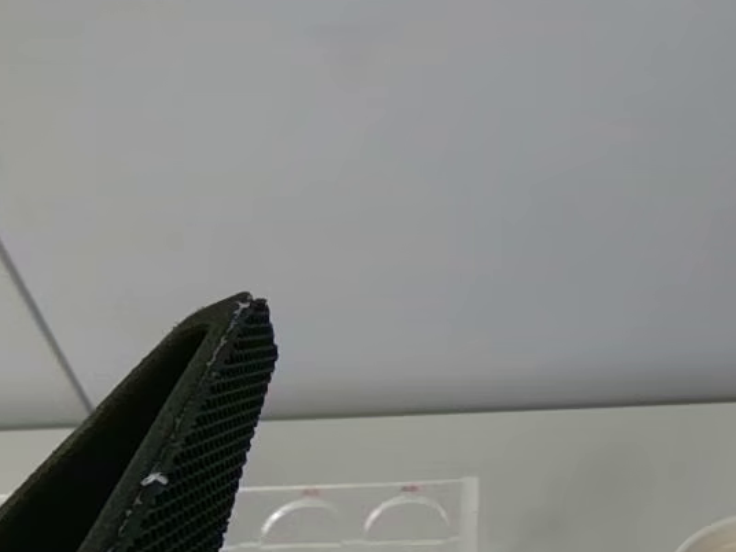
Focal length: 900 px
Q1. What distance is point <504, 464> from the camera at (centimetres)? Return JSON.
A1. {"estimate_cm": 41.7}

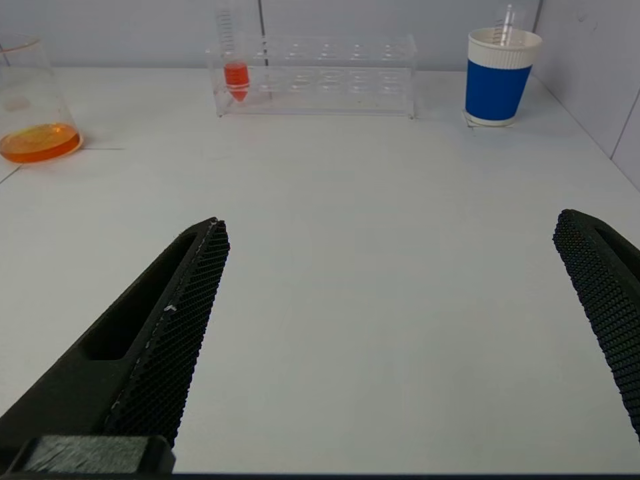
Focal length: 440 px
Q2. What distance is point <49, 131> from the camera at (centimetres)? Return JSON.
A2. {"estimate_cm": 45.4}

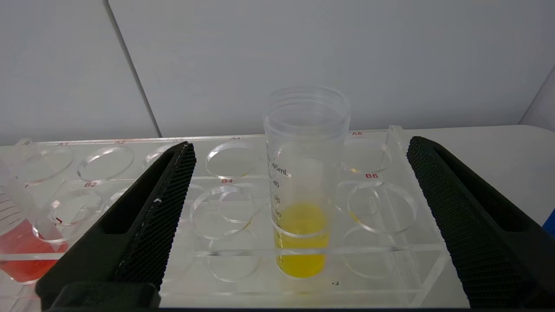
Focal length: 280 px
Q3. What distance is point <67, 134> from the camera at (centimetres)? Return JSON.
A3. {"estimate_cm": 30.8}

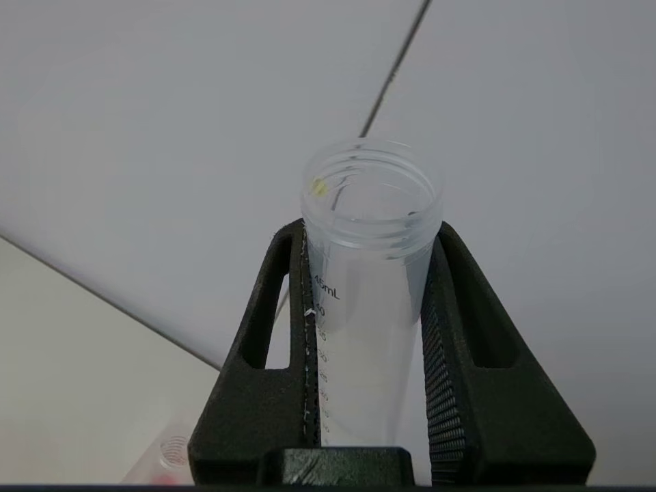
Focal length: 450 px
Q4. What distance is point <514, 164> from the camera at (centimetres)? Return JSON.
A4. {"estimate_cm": 30.2}

